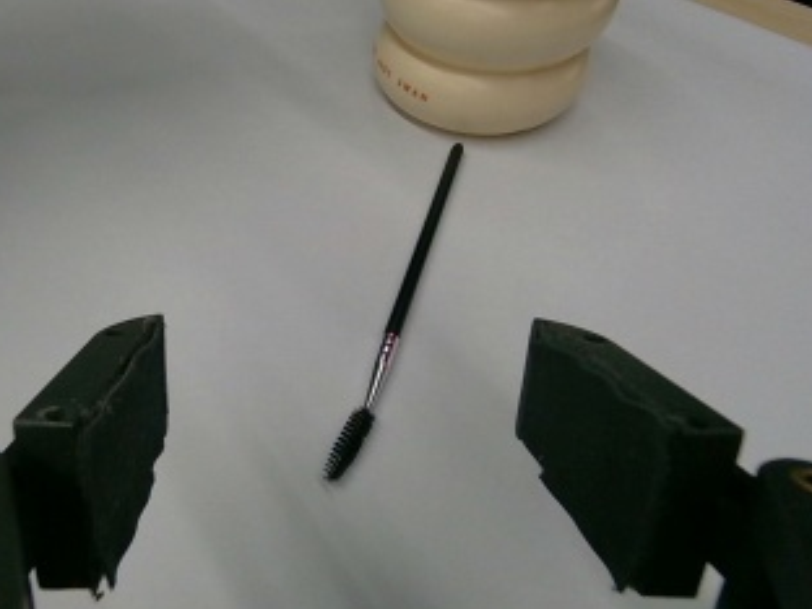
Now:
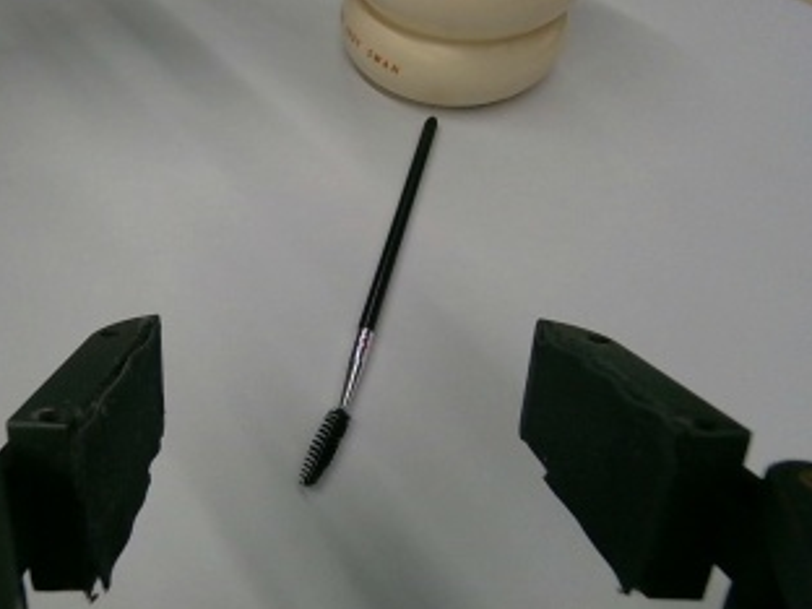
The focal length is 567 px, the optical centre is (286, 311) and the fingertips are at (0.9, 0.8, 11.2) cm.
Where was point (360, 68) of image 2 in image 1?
[389, 97]
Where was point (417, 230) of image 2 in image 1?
[443, 245]
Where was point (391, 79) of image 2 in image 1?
[420, 107]
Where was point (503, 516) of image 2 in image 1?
[522, 518]
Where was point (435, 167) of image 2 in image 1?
[461, 190]
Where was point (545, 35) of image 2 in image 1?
[567, 69]
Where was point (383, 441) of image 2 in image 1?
[407, 441]
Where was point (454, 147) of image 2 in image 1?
[479, 172]
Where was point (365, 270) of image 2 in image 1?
[390, 281]
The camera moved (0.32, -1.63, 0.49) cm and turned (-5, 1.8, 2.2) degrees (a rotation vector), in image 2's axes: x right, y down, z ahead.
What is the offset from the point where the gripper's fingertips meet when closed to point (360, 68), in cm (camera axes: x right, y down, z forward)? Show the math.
In image 1: (389, 97)
Lens distortion: small
Corrected for the turn = (389, 97) rotated by (5, -1.8, -2.2) degrees = (365, 36)
Shift in y = 36 - 68 = -32 px
Pixels from centre = 36 - 311 = -275 px
Depth = (focal length * move down - pixels from centre * move ahead) / shift = (567 * (-1.63) - (-275) * 0.49) / (-32) = (-924.21 - (-134.75)) / (-32) = -789.46 / (-32) = 24.7 cm
Right of the camera = (x - centre x) * depth / focal length = (360 - 286) * 24.7 / 567 = 3.2 cm
Down from the camera = (y - centre y) * depth / focal length = (68 - 311) * 24.7 / 567 = -10.6 cm
From the fingertips = (right, down, depth) - fingertips = (3.2, -10.6, 24.7) - (0.9, 0.8, 11.2) = (2.3, -11.4, 13.5) cm
Between the fingers? no
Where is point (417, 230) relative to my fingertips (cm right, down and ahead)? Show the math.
In image 1: (443, 245)
Lens distortion: small
Corrected for the turn = (443, 245) rotated by (5, -1.8, -2.2) degrees = (422, 189)
Shift in y = 189 - 230 = -41 px
Pixels from centre = 189 - 311 = -122 px
Depth = (focal length * move down - pixels from centre * move ahead) / shift = (567 * (-1.63) - (-122) * 0.49) / (-41) = (-924.21 - (-59.78)) / (-41) = -864.43 / (-41) = 21.1 cm
Right of the camera = (x - centre x) * depth / focal length = (417 - 286) * 21.1 / 567 = 4.9 cm
Down from the camera = (y - centre y) * depth / focal length = (230 - 311) * 21.1 / 567 = -3.0 cm
From the fingertips = (right, down, depth) - fingertips = (4.9, -3.0, 21.1) - (0.9, 0.8, 11.2) = (4.0, -3.8, 9.9) cm
Between the fingers? no
